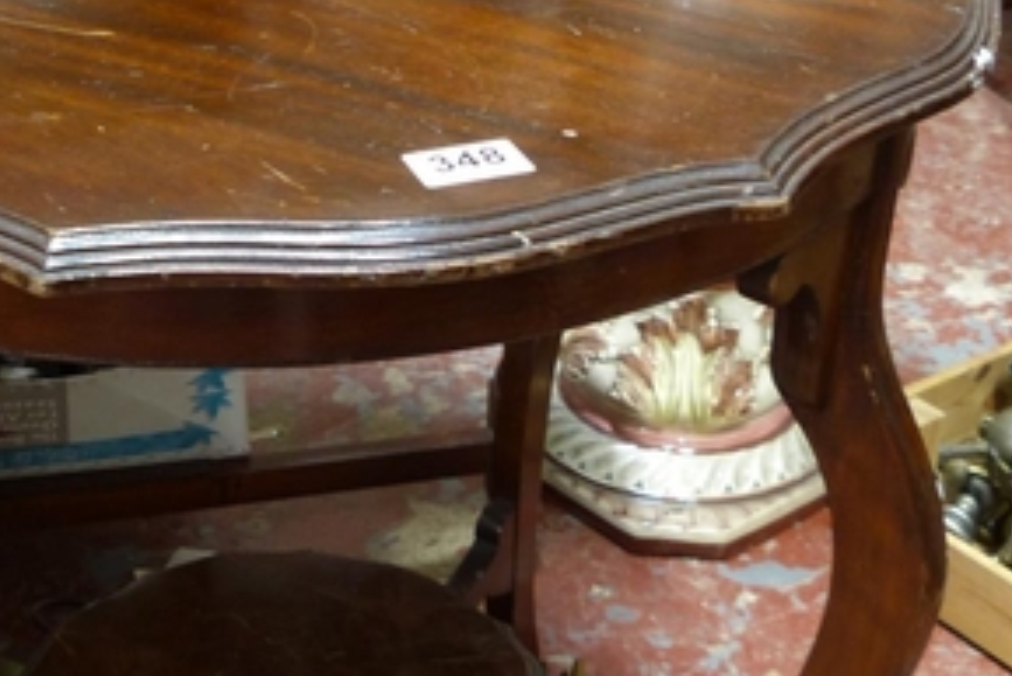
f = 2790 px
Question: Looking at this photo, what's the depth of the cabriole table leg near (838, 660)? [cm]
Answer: 148 cm.

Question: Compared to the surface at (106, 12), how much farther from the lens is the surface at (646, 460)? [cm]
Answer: 91 cm.

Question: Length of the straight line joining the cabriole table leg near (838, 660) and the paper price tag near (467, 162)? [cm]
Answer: 41 cm.

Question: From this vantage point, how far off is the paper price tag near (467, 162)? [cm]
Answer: 121 cm.

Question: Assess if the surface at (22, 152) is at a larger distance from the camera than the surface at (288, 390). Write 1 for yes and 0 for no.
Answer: 0

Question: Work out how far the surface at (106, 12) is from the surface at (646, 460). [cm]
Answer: 100 cm.

